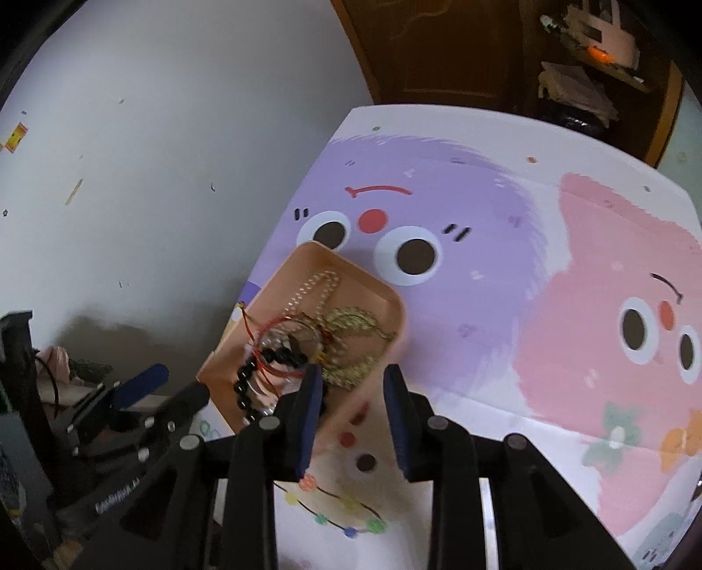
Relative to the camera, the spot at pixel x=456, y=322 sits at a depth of 217 millimetres.
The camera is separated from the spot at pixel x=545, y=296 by 196 millimetres.
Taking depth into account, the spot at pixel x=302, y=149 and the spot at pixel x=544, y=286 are 1019 millimetres apart.
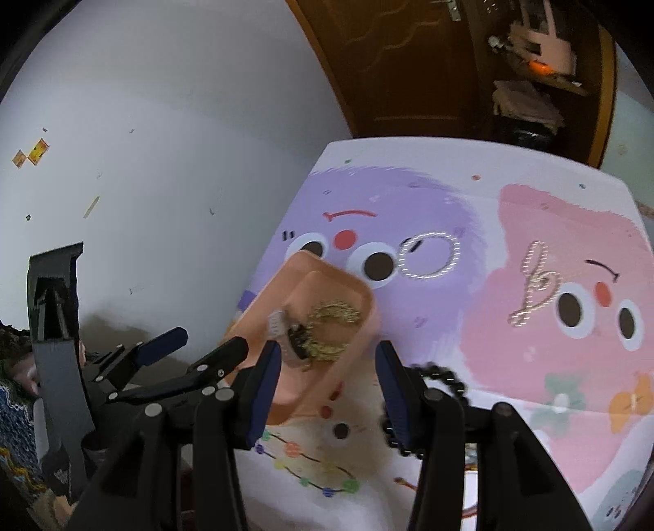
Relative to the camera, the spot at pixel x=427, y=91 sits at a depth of 1009 millimetres.
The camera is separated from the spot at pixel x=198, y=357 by 804 millimetres.
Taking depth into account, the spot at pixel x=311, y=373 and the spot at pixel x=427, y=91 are 1487 millimetres apart.
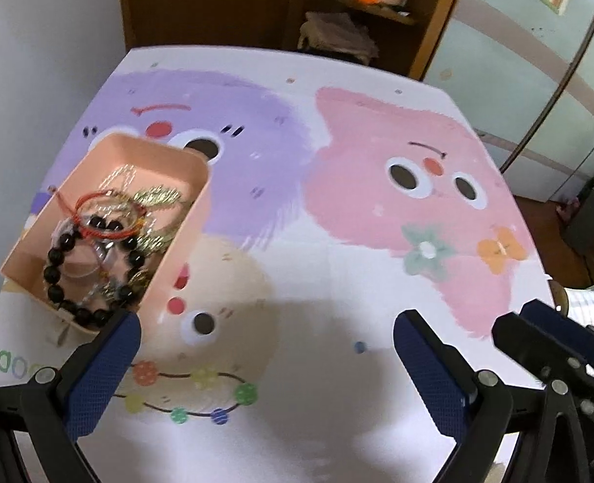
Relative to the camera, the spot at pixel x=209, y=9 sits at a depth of 1107 millimetres.
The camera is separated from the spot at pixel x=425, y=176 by 371 millimetres.
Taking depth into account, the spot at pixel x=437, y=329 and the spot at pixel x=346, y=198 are 165 millimetres apart.
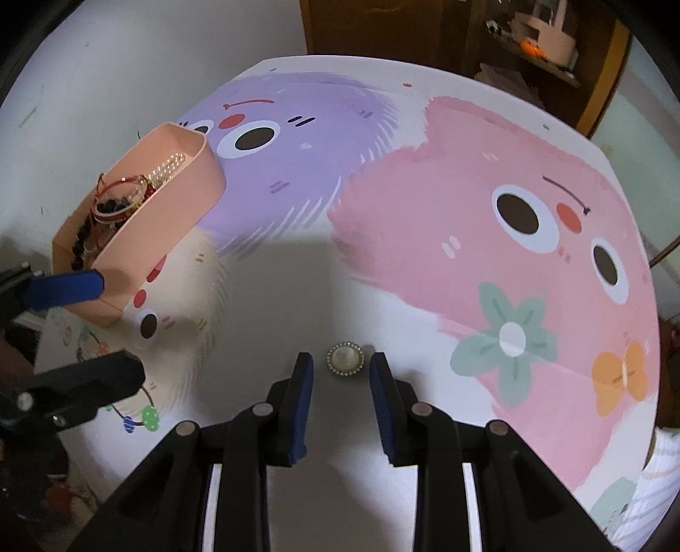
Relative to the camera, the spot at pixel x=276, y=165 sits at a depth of 192 millimetres.
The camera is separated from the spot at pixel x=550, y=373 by 117 millimetres.
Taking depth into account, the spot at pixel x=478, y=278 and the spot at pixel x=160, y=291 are 214 millimetres apart.
